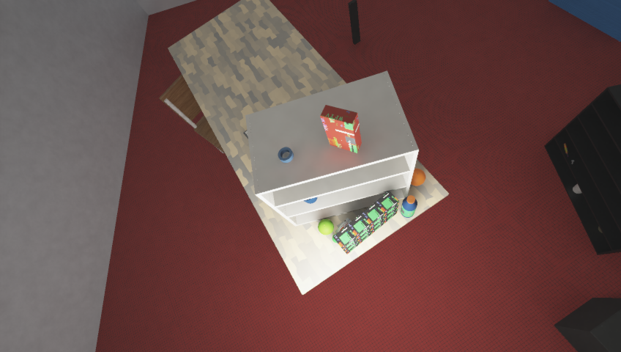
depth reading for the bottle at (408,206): 3.8ft
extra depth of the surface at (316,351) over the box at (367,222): 2.8ft
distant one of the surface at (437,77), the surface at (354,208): the surface at (437,77)
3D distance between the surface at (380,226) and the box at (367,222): 0.6ft
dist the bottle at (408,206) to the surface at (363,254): 3.5ft
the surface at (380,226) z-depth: 4.2ft
